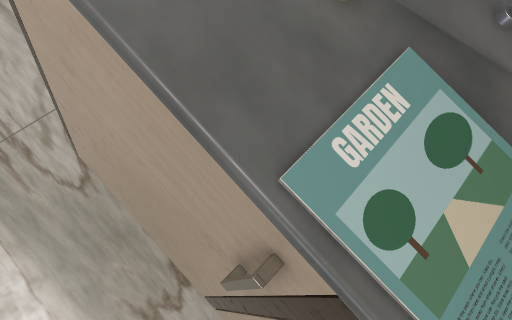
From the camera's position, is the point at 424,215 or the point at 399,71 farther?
the point at 399,71

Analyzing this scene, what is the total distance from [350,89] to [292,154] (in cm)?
6.6

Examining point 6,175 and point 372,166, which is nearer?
point 372,166

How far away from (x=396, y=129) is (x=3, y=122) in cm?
103.1

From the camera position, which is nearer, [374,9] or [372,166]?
[372,166]

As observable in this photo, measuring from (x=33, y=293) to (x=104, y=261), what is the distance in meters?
0.160

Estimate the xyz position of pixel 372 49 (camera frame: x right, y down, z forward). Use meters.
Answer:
(0.082, -0.078, 0.270)

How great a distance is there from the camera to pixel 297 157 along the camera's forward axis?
0.739 ft

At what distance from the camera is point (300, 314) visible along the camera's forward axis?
1.317 ft

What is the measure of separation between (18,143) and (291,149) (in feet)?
3.166

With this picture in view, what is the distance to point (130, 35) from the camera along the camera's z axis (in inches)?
8.68

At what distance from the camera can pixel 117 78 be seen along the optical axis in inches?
13.52

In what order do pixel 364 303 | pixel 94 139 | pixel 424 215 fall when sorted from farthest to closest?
pixel 94 139, pixel 424 215, pixel 364 303

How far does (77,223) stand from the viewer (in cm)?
94.4

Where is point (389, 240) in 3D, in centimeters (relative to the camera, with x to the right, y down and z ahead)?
(7.6, 4.6, 22.0)

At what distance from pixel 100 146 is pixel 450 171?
53.2cm

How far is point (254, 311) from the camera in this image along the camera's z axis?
56.9cm

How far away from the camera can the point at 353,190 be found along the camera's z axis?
0.224 m

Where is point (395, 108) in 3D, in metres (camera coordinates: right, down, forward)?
(0.092, -0.034, 0.253)

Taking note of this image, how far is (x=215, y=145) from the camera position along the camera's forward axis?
21.4 cm

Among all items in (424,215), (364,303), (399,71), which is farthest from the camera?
(399,71)

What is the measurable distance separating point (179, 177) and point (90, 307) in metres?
0.664

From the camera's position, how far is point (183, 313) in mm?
945
